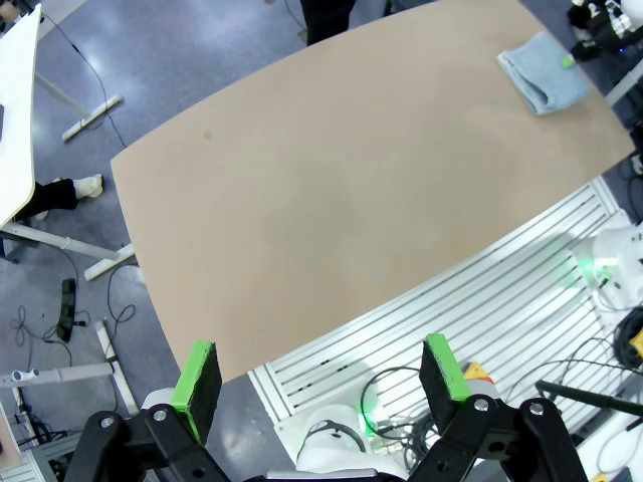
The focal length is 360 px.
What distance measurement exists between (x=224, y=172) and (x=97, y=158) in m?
1.612

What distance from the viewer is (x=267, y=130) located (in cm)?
75.1

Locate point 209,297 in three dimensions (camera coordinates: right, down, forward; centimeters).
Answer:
(-22.1, 10.0, 69.6)

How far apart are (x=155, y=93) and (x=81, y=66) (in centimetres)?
90.8

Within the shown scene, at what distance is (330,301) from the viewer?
669 millimetres

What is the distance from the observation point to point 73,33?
2.163m

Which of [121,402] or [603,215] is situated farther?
[121,402]

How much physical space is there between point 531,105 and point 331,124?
0.468m

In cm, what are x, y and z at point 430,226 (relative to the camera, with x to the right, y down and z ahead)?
(21.0, -4.0, 67.5)

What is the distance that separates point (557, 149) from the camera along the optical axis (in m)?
0.674

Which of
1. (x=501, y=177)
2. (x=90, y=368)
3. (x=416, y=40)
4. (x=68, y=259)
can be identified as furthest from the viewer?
(x=68, y=259)

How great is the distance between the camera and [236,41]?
1874 mm

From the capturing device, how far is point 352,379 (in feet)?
2.524

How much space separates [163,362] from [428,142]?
4.995 feet

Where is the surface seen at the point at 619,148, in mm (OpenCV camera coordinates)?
(735, -245, 656)

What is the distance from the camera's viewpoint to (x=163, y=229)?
736mm

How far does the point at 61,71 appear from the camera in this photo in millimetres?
2075

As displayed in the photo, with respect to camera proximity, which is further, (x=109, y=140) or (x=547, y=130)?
(x=109, y=140)

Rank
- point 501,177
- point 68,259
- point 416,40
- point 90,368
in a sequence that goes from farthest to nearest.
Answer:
point 68,259 > point 90,368 > point 416,40 > point 501,177

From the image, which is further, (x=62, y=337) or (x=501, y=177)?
(x=62, y=337)

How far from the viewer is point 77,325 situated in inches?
65.51

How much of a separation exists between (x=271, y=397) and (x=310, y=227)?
39.9 centimetres

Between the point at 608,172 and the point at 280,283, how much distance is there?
1.889 meters
